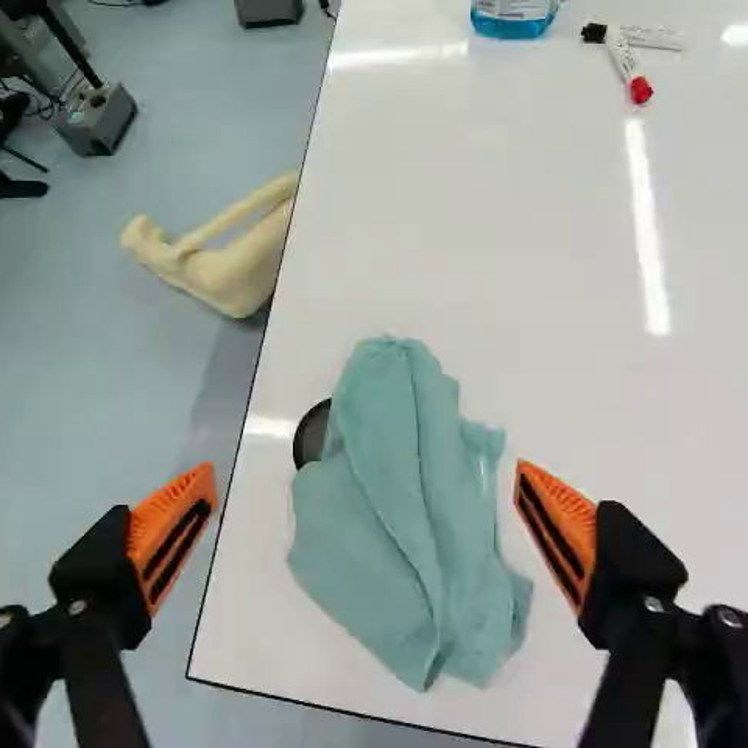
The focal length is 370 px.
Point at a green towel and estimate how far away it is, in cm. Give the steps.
Position in the image: (401, 505)
Edges: (367, 340), (430, 685)
Apparent span = √((430 − 367)² + (685 − 340)²) = 351 px
Physical span ≈ 24.2 cm
Distance = focal length × physical span ÷ apparent span = 370 × 24.2 ÷ 351 = 25.5 cm
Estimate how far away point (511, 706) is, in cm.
23.5
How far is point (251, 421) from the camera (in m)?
0.334
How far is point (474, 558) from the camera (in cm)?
24.1
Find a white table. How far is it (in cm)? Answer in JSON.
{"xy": [719, 404], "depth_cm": 28.8}
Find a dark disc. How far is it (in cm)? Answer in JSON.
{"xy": [310, 437], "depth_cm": 31.6}
